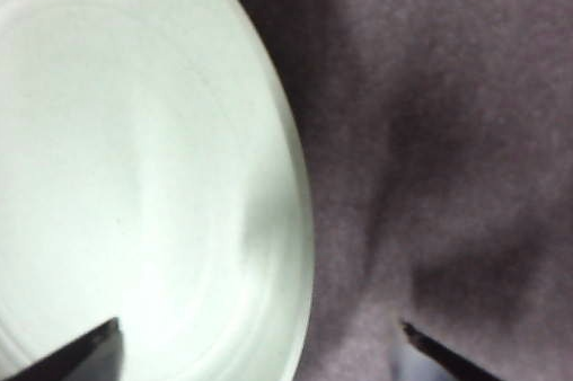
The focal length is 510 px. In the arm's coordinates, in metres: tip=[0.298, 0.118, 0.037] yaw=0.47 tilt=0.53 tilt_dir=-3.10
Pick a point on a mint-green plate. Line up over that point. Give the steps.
Mint-green plate: pixel (91, 167)
Where the gripper would land: (276, 318)
Error right in the picture ≈ -0.072 m
Error up in the picture ≈ 0.040 m
Picture right, in the arm's axes = (cos(yaw), sin(yaw)) = (cos(0.47), sin(0.47)) = (0.892, 0.453)
Picture up, in the arm's axes = (-sin(yaw), cos(yaw)) = (-0.453, 0.892)
Move = error right × picture right + error up × picture up = -0.072 × (0.892, 0.453) + 0.040 × (-0.453, 0.892) = (-0.082, 0.003) m
New position = tip + move = (0.298, 0.118) + (-0.082, 0.003) = (0.216, 0.121) m
Length of the move = √((-0.082)² + 0.003²) = 0.082 m
Already lined up (within 0.02 m)? 0.082 ≥ 0.02, so no
